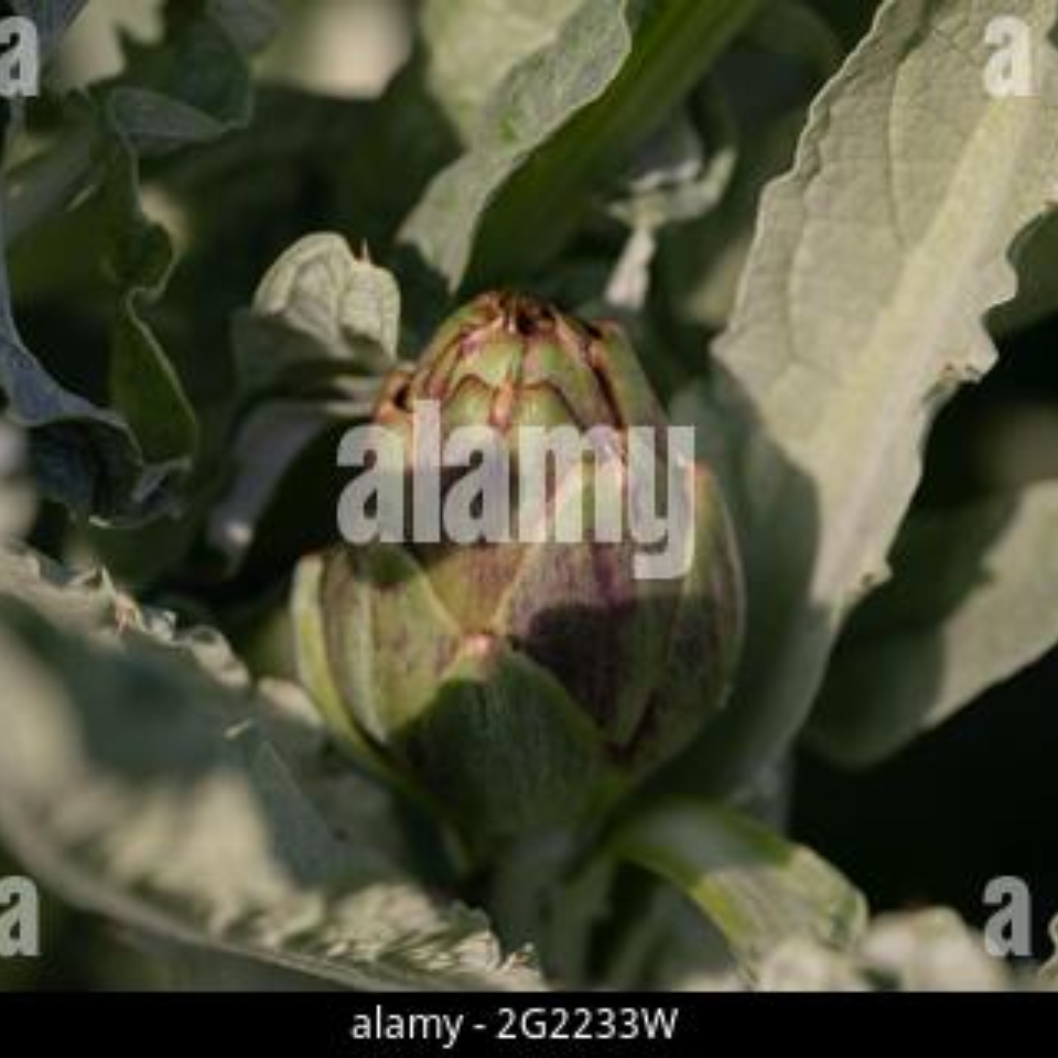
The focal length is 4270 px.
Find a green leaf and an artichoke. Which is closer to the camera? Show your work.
Green leaf: pixel (160, 801), depth ≈ 66.6 cm
Artichoke: pixel (520, 613), depth ≈ 78.7 cm
Compare the depths: 66.6 < 78.7
Closer to the camera: green leaf
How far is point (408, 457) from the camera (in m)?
0.79
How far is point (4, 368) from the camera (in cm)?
79.4
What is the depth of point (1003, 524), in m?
0.90
